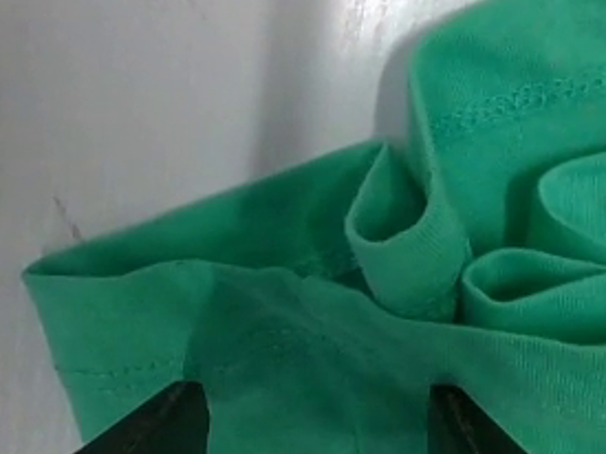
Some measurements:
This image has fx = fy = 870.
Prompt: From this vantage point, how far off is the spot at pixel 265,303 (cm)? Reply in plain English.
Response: From the viewpoint of this photo, the spot at pixel 265,303 is 14.6 cm away.

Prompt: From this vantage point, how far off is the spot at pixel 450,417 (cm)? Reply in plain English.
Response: From the viewpoint of this photo, the spot at pixel 450,417 is 12.3 cm away.

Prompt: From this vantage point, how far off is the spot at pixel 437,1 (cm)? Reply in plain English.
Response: From the viewpoint of this photo, the spot at pixel 437,1 is 14.0 cm away.

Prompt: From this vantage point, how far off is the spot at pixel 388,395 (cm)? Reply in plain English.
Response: From the viewpoint of this photo, the spot at pixel 388,395 is 14.9 cm away.

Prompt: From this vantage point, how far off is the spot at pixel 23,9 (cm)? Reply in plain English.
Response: From the viewpoint of this photo, the spot at pixel 23,9 is 13.8 cm away.

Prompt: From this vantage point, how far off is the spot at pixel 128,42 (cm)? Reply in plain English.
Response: From the viewpoint of this photo, the spot at pixel 128,42 is 14.0 cm away.

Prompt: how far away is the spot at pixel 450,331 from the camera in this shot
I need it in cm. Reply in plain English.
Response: The spot at pixel 450,331 appears at a camera distance of 12.9 cm.

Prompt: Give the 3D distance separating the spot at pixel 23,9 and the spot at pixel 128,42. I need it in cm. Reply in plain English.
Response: A string stretched from the spot at pixel 23,9 to the spot at pixel 128,42 would measure 1.7 cm.

